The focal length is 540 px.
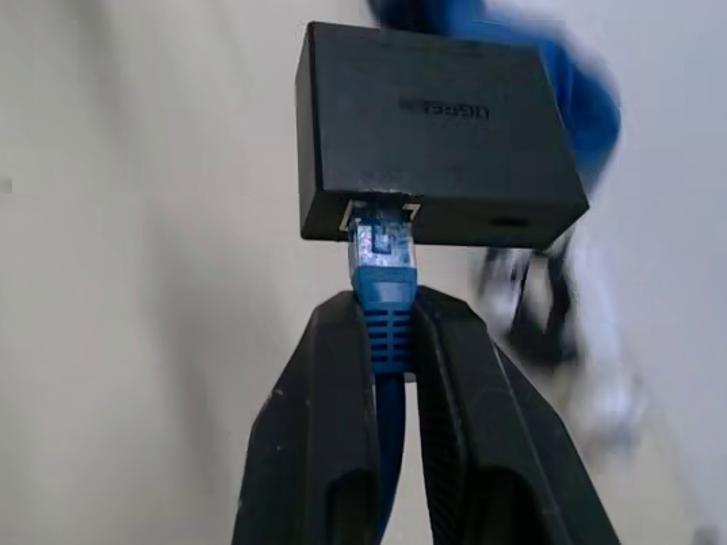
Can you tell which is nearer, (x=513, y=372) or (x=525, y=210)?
(x=513, y=372)

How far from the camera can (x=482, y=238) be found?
0.112 metres

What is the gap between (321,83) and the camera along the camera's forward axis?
0.329ft

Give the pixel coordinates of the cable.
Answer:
(386, 287)

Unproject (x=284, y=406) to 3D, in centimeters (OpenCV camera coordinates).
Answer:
(-1.0, 1.7, 6.8)

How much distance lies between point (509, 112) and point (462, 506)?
78mm

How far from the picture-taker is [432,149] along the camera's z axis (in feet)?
0.332

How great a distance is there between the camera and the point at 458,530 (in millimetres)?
65

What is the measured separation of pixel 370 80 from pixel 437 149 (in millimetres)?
19

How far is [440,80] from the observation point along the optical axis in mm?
108

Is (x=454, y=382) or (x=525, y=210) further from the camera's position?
(x=525, y=210)

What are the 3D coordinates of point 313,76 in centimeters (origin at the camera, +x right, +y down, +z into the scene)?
(-1.0, -3.8, 10.1)

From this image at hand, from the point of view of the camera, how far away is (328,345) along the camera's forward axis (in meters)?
0.074

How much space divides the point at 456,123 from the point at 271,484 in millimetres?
76

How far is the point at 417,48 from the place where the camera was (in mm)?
110

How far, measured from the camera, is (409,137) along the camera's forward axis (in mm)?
101
